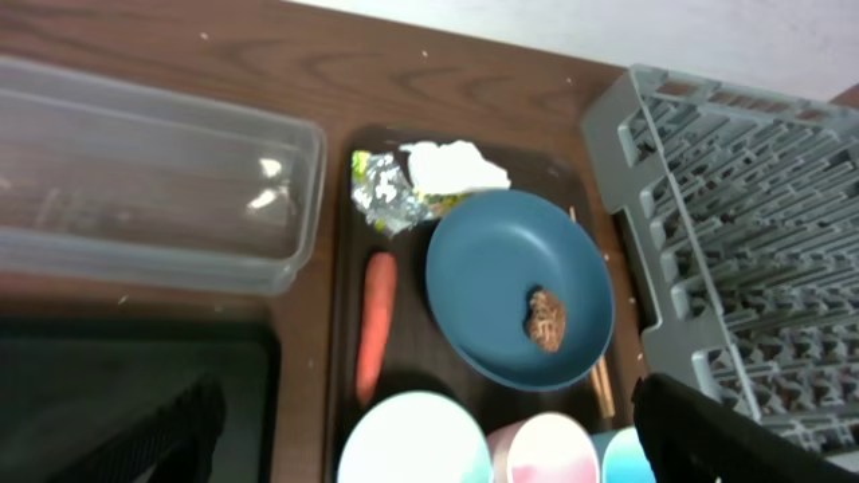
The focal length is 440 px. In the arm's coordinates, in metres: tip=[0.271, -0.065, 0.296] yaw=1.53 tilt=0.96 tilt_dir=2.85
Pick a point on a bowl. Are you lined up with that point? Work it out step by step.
Bowl: at (512, 248)
Going straight down, the gripper lands at: (308, 438)
Offset right in the picture ≈ 0.194 m
Offset up in the picture ≈ 0.197 m
Picture right, in the arm's axes = (cos(yaw), sin(yaw)) = (cos(1.53), sin(1.53)) = (0.041, 0.999)
Picture up, in the arm's axes = (-sin(yaw), cos(yaw)) = (-0.999, 0.041)
Move = offset right × picture right + offset up × picture up = 0.194 × (0.041, 0.999) + 0.197 × (-0.999, 0.041) = (-0.189, 0.202) m
New position = tip + move = (0.271, -0.065) + (-0.189, 0.202) = (0.082, 0.137) m
Length of the move = √((-0.189)² + 0.202²) = 0.277 m
Lined up (within 0.02 m)? 0.277 ≥ 0.02, so no
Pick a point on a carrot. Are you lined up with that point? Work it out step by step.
Carrot: at (380, 277)
Going straight down, the gripper lands at: (308, 438)
Offset right in the picture ≈ 0.044 m
Offset up in the picture ≈ 0.137 m
Picture right, in the arm's axes = (cos(yaw), sin(yaw)) = (cos(1.53), sin(1.53)) = (0.041, 0.999)
Picture up, in the arm's axes = (-sin(yaw), cos(yaw)) = (-0.999, 0.041)
Move = offset right × picture right + offset up × picture up = 0.044 × (0.041, 0.999) + 0.137 × (-0.999, 0.041) = (-0.135, 0.050) m
New position = tip + move = (0.271, -0.065) + (-0.135, 0.050) = (0.136, -0.015) m
Length of the move = √((-0.135)² + 0.050²) = 0.144 m
Lined up (within 0.02 m)? 0.144 ≥ 0.02, so no
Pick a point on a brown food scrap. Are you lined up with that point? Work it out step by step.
Brown food scrap: at (546, 322)
Going straight down, the gripper lands at: (308, 438)
Offset right in the picture ≈ 0.216 m
Offset up in the picture ≈ 0.110 m
Picture right, in the arm's axes = (cos(yaw), sin(yaw)) = (cos(1.53), sin(1.53)) = (0.041, 0.999)
Picture up, in the arm's axes = (-sin(yaw), cos(yaw)) = (-0.999, 0.041)
Move = offset right × picture right + offset up × picture up = 0.216 × (0.041, 0.999) + 0.110 × (-0.999, 0.041) = (-0.101, 0.220) m
New position = tip + move = (0.271, -0.065) + (-0.101, 0.220) = (0.170, 0.155) m
Length of the move = √((-0.101)² + 0.220²) = 0.242 m
Lined up (within 0.02 m)? 0.242 ≥ 0.02, so no
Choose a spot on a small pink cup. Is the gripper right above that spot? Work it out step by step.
Small pink cup: at (541, 448)
Going straight down, the gripper lands at: (308, 438)
Offset right in the picture ≈ 0.180 m
Offset up in the picture ≈ -0.006 m
Picture right, in the arm's axes = (cos(yaw), sin(yaw)) = (cos(1.53), sin(1.53)) = (0.041, 0.999)
Picture up, in the arm's axes = (-sin(yaw), cos(yaw)) = (-0.999, 0.041)
Move = offset right × picture right + offset up × picture up = 0.180 × (0.041, 0.999) + (-0.006) × (-0.999, 0.041) = (0.013, 0.180) m
New position = tip + move = (0.271, -0.065) + (0.013, 0.180) = (0.284, 0.115) m
Length of the move = √(0.013² + 0.180²) = 0.180 m
Lined up (within 0.02 m)? 0.180 ≥ 0.02, so no
